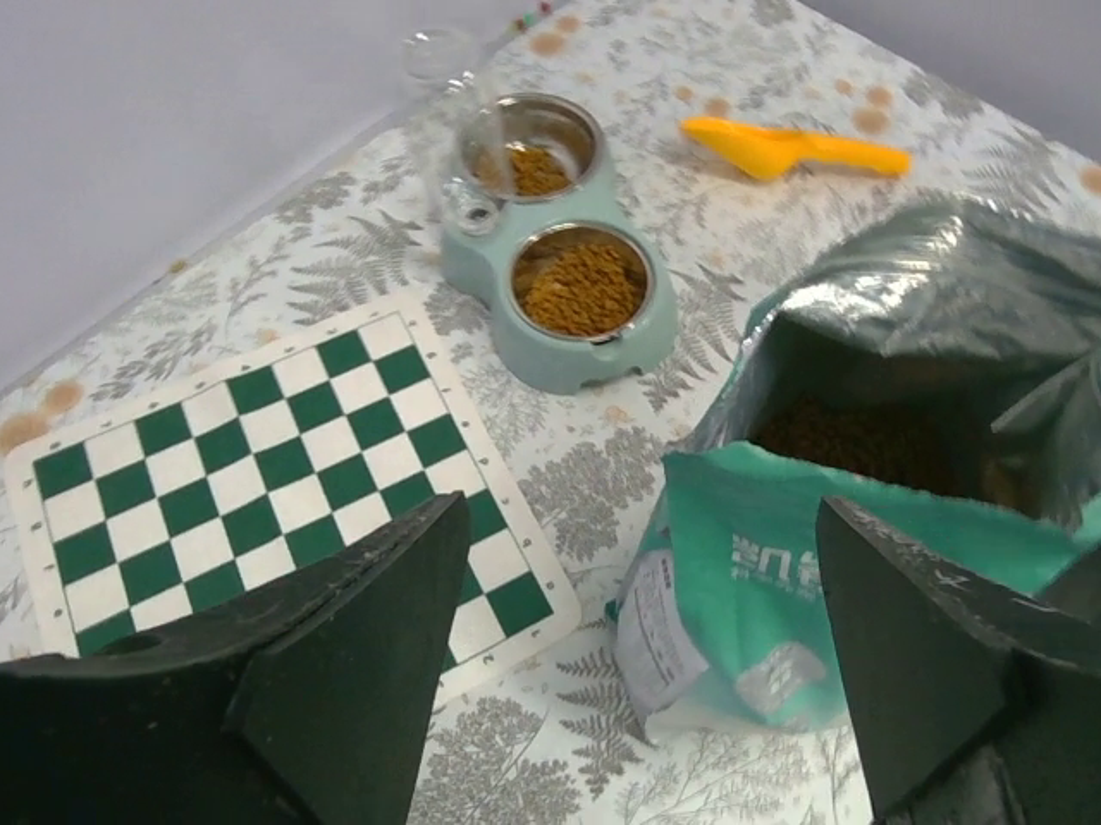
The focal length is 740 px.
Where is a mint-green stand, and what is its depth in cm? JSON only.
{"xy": [558, 361], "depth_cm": 58.6}
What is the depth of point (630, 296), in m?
0.62
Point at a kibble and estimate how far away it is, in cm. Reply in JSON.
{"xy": [584, 296], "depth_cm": 62.2}
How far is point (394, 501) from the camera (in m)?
0.56
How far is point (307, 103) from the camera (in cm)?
67.9
